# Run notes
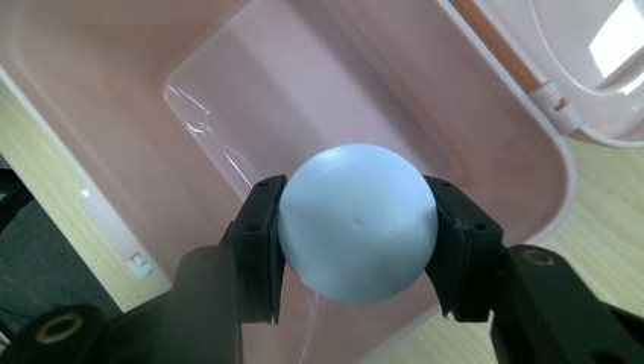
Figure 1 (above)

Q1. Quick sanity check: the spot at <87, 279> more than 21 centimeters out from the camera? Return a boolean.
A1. True

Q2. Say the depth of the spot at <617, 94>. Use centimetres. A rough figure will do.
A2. 14

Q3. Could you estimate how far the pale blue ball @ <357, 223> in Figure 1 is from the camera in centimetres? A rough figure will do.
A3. 8

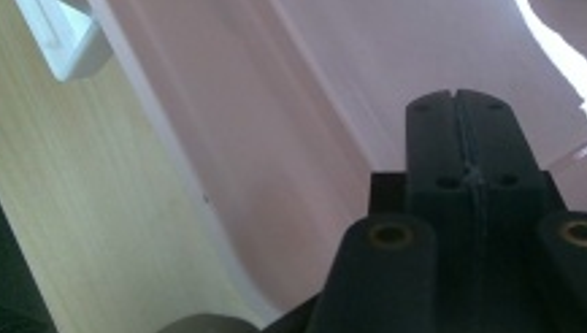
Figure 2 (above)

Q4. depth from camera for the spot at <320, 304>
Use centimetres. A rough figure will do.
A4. 6

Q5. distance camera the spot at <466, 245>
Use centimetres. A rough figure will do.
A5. 8

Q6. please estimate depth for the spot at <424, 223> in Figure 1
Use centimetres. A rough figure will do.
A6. 8

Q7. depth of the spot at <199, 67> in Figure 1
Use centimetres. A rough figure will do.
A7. 26

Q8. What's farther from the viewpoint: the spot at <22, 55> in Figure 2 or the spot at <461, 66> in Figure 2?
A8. spot at <22, 55> in Figure 2

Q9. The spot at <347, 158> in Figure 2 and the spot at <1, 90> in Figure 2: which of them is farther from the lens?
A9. spot at <1, 90> in Figure 2

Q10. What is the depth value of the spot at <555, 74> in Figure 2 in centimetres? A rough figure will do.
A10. 20

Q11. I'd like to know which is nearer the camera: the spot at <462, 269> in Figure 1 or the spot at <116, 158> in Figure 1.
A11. spot at <462, 269> in Figure 1

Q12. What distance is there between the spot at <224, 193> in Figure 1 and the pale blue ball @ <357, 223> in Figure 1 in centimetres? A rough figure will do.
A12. 20

